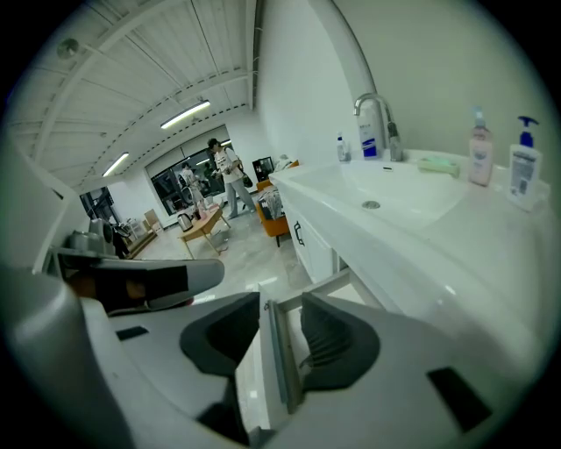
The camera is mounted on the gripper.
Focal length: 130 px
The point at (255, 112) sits 3166 mm from the camera.
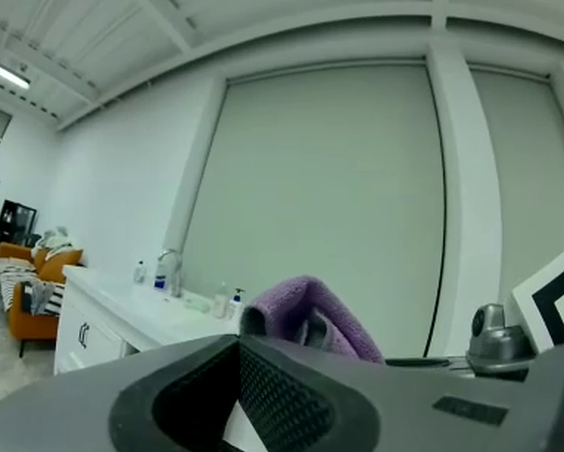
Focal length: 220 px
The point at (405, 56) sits 1305 mm from the camera.
